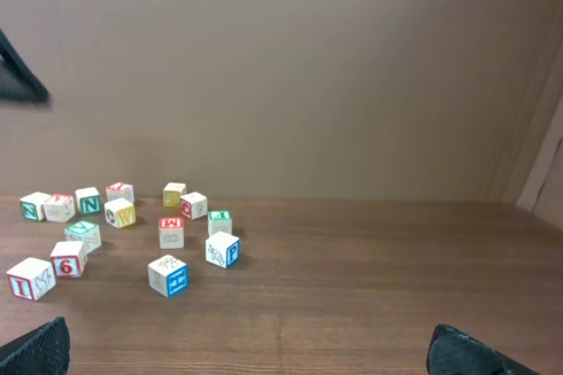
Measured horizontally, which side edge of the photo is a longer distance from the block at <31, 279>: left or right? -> right
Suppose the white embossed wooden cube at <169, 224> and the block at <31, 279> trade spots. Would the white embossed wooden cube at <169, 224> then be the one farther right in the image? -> no
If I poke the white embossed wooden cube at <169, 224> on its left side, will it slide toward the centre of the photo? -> yes
